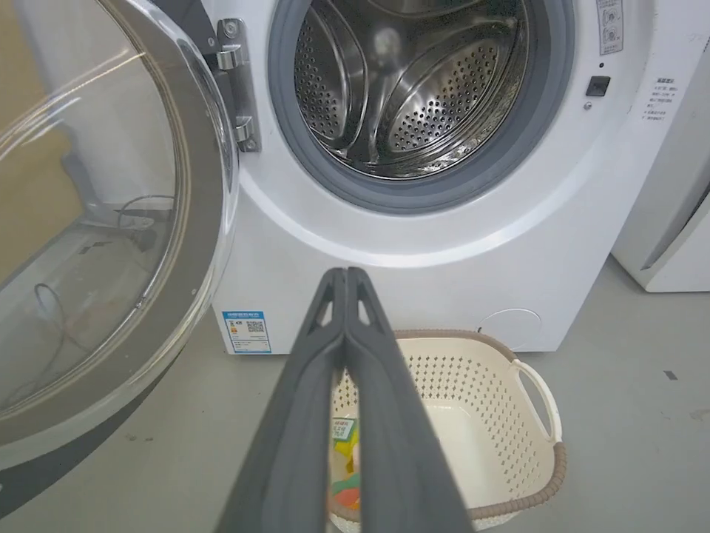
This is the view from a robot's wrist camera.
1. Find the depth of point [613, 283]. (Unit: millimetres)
Roughly 858 millimetres from the viewpoint.
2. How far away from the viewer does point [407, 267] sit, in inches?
Close to 21.2 inches.
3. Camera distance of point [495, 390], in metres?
That's 0.538 metres.
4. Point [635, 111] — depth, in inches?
Roughly 15.7 inches.
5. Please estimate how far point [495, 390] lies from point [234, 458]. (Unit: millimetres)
I get 407 millimetres.
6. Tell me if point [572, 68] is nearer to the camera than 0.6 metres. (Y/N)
Y
